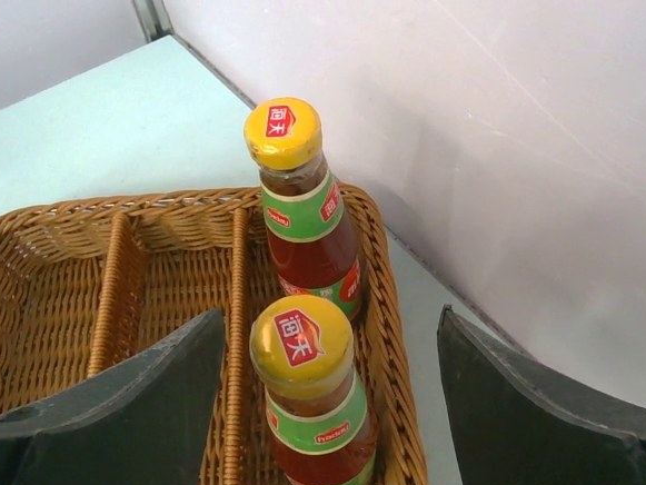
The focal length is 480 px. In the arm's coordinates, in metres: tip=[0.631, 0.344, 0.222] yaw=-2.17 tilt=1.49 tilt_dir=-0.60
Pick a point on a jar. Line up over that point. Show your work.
Jar: pixel (311, 234)
Where the gripper would land: (329, 327)
Offset right in the image ~ -0.009 m
Offset up in the image ~ 0.082 m
Image right, in the arm's axes = (cos(yaw), sin(yaw)) = (cos(-2.17), sin(-2.17)) = (-0.564, -0.826)
Image up, in the arm's axes = (-sin(yaw), cos(yaw)) = (0.826, -0.564)
Move = offset right * image right + offset up * image up = -0.009 * (-0.564, -0.826) + 0.082 * (0.826, -0.564) = (0.073, -0.039) m
New position = tip + move = (0.631, 0.344) + (0.073, -0.039) = (0.704, 0.305) m
Distance to move = sqrt(0.073**2 + (-0.039)**2) = 0.083 m
Already lined up (within 0.02 m)? 0.083 >= 0.02, so no
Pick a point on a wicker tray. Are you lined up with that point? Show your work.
Wicker tray: pixel (89, 273)
Where the gripper would land: (329, 327)
Offset right in the image ~ -0.195 m
Offset up in the image ~ 0.143 m
Image right, in the arm's axes = (cos(yaw), sin(yaw)) = (cos(-2.17), sin(-2.17)) = (-0.564, -0.826)
Image up, in the arm's axes = (-sin(yaw), cos(yaw)) = (0.826, -0.564)
Move = offset right * image right + offset up * image up = -0.195 * (-0.564, -0.826) + 0.143 * (0.826, -0.564) = (0.228, 0.080) m
New position = tip + move = (0.631, 0.344) + (0.228, 0.080) = (0.859, 0.424) m
Distance to move = sqrt(0.228**2 + 0.080**2) = 0.242 m
Lined up (within 0.02 m)? 0.242 >= 0.02, so no
